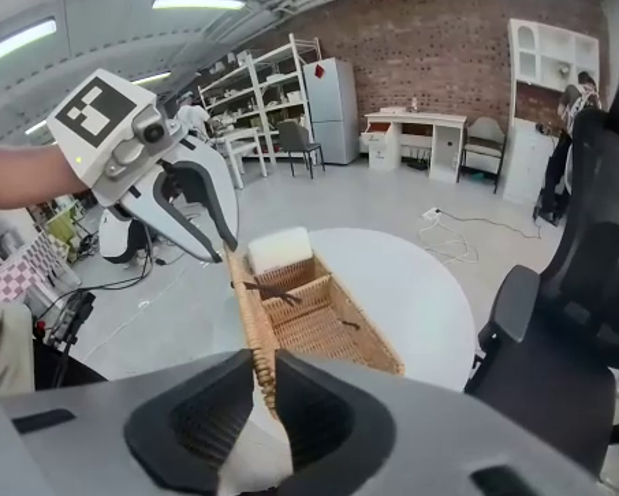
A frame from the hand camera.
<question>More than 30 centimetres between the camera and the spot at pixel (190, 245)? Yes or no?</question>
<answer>No.</answer>
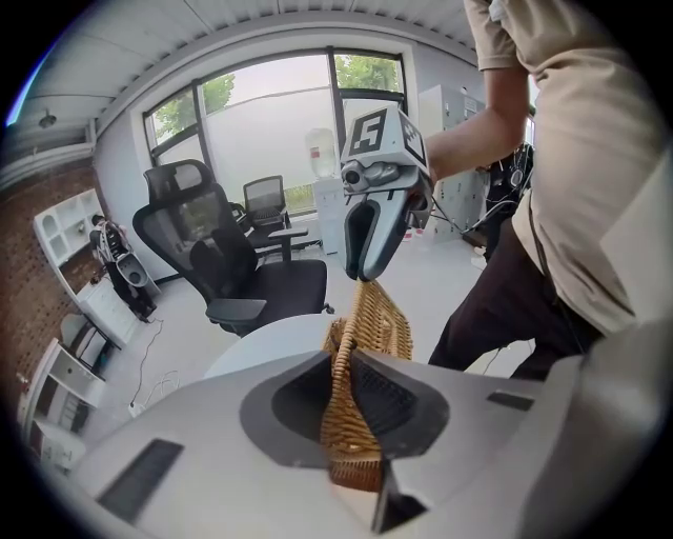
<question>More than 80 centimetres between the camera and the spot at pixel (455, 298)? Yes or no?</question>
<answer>Yes.</answer>
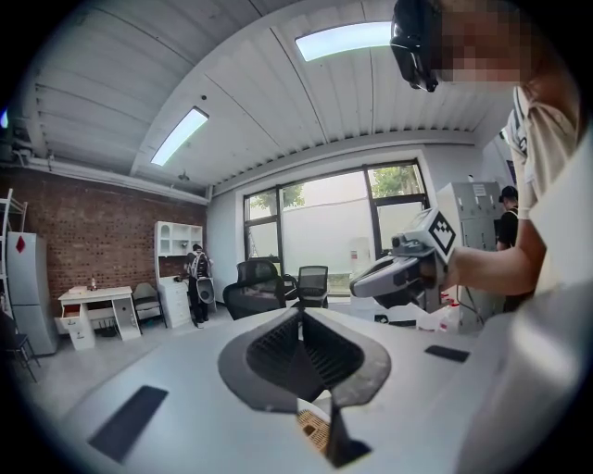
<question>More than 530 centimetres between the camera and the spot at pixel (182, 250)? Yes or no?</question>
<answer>No.</answer>
